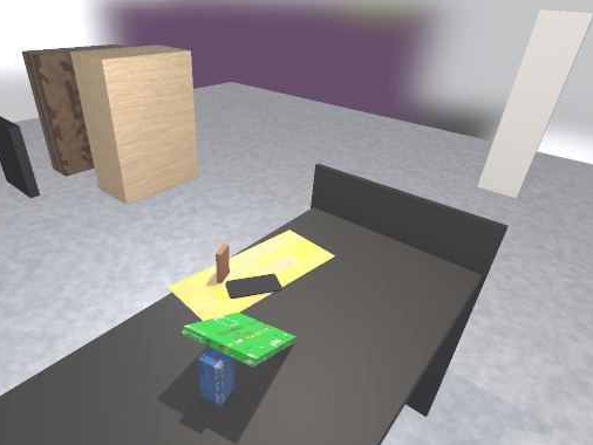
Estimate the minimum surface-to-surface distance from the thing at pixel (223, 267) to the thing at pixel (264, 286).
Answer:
About 10 millimetres.
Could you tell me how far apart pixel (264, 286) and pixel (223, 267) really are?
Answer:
About 125 millimetres.
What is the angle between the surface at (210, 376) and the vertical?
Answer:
About 0°.
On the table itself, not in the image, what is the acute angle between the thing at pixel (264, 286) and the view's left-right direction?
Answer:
About 21°.
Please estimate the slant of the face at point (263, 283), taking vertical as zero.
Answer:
About 90°.
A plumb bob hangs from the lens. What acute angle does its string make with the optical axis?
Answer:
About 60°.
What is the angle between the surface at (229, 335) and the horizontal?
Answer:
About 32°.
